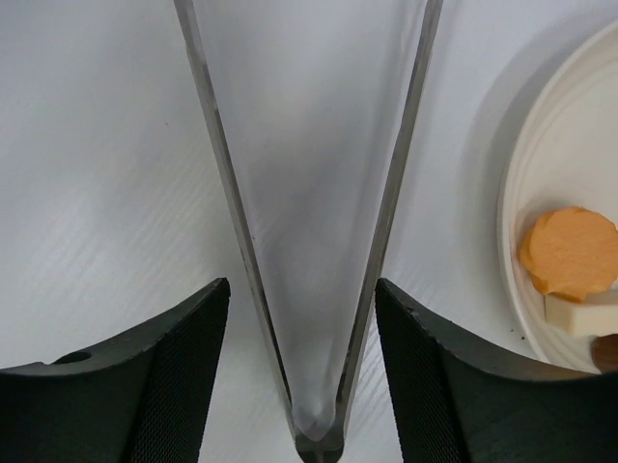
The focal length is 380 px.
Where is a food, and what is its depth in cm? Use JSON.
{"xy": [567, 253], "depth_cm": 16.4}
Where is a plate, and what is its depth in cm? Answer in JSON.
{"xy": [563, 164], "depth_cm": 17.7}
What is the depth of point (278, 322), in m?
0.177
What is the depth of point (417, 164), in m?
0.178
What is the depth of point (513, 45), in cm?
17.9
